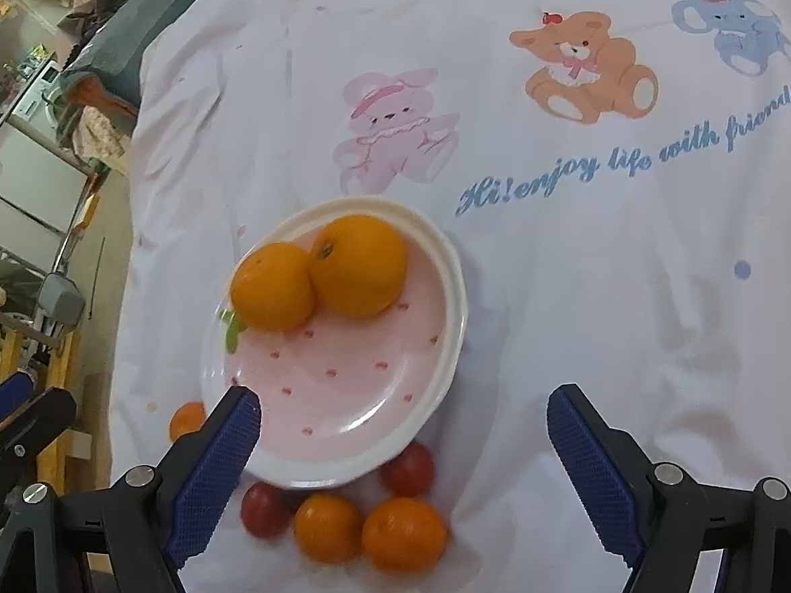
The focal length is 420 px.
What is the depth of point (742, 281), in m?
0.165
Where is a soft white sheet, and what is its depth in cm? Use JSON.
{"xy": [750, 301], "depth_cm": 15.9}
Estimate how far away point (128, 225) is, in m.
1.557
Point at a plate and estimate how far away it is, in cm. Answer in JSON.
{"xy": [347, 392], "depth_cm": 25.3}
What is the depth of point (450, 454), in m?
0.205
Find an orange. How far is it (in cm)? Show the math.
Location: (358, 255)
Endpoints: (358, 214), (358, 317)
Span in pixels = 317 - 214 = 103 px
True span ≈ 6.2 cm
Depth = focal length * true span / span in pixels = 420 * 6.2 / 103 = 25.3 cm
